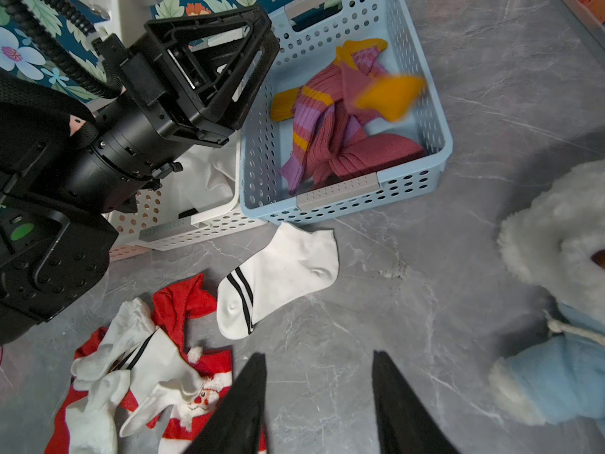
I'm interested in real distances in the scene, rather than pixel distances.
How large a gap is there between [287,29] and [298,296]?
355 mm

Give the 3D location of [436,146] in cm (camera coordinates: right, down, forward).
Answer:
(13.1, -7.4, 24.2)

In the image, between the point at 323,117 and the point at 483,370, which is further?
the point at 323,117

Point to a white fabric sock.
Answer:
[282, 270]

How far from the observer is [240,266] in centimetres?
34.9

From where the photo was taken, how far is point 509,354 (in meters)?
0.217

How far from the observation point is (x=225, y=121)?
0.184 meters

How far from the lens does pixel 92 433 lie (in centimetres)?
32.7

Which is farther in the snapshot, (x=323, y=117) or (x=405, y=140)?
(x=323, y=117)

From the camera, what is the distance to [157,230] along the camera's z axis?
0.315 metres

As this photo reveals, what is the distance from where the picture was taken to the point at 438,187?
283 millimetres

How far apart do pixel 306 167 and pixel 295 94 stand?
0.452 ft

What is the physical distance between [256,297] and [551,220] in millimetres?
295

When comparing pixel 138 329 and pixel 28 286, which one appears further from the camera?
pixel 138 329

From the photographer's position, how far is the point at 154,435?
0.327m

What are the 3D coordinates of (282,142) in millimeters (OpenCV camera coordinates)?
(-30, -121, 389)

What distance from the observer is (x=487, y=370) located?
0.722 ft

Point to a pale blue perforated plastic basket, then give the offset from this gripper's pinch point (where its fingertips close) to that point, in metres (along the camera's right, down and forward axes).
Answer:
[405, 187], offset (0.103, -0.087, 0.163)

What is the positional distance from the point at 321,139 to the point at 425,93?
4.41 inches
